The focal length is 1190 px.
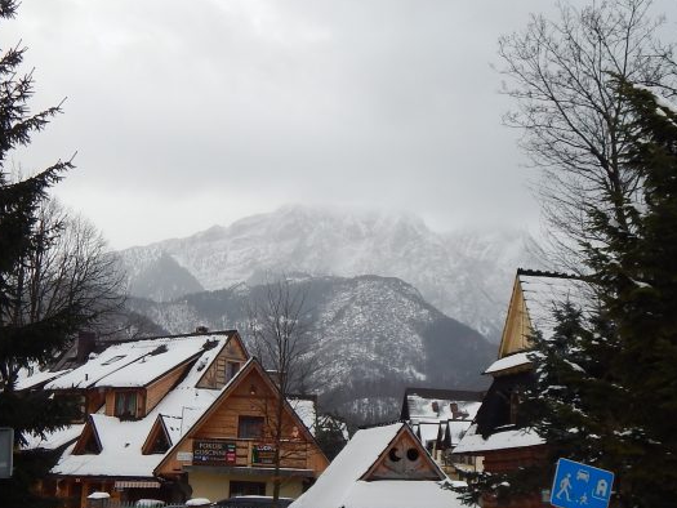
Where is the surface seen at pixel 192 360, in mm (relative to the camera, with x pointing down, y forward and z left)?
(5789, 64478, 7916)

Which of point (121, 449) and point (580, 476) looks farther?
point (121, 449)

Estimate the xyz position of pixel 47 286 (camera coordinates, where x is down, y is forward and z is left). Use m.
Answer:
(1.21, 43.14, 10.61)

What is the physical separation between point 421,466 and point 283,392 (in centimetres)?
892

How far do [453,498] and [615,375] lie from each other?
2537cm

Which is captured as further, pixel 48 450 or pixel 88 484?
pixel 88 484

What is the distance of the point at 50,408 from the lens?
17529 millimetres

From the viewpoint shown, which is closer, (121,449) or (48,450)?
(48,450)

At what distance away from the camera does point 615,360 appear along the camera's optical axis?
20.3 meters

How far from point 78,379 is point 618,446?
53.0 meters

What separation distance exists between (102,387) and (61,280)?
2302cm

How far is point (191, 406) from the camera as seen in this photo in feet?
195

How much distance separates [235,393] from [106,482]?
7.90 m

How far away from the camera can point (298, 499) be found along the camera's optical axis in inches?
1860

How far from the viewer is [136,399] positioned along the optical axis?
62.2 meters

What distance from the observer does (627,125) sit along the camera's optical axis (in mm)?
21259

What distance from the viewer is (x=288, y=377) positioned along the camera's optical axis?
59475 mm

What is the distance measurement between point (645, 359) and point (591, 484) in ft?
8.86

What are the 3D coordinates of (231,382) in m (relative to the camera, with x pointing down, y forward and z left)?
(6.19, 57.24, 5.16)

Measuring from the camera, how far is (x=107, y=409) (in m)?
63.8

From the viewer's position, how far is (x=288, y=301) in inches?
2469
